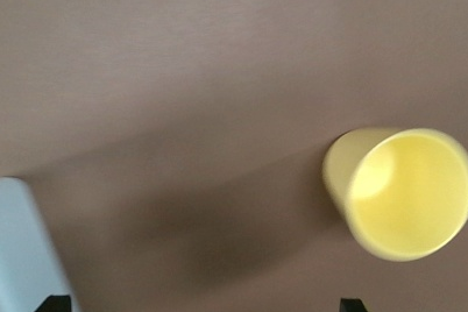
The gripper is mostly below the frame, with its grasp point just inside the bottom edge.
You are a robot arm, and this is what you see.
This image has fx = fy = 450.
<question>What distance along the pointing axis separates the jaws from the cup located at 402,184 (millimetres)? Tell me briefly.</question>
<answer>Approximately 166 millimeters.</answer>
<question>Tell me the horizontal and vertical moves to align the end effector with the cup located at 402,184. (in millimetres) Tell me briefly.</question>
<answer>Shift 131 millimeters right and 11 millimeters up.</answer>
